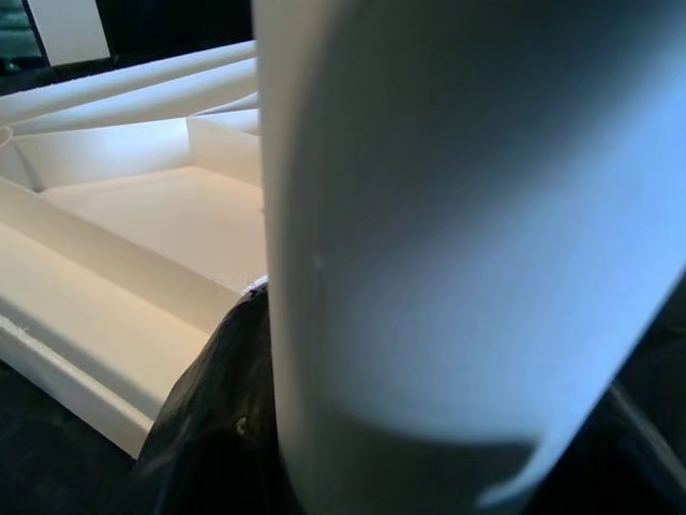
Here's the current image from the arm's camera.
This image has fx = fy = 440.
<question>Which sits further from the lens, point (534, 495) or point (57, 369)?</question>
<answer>Point (57, 369).</answer>
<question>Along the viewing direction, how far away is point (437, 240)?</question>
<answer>Approximately 5.0 centimetres.</answer>
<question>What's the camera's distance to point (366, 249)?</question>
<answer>Approximately 5.1 centimetres.</answer>
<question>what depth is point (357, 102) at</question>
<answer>Approximately 4.6 centimetres.</answer>
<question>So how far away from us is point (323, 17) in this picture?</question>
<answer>Approximately 4.4 centimetres.</answer>
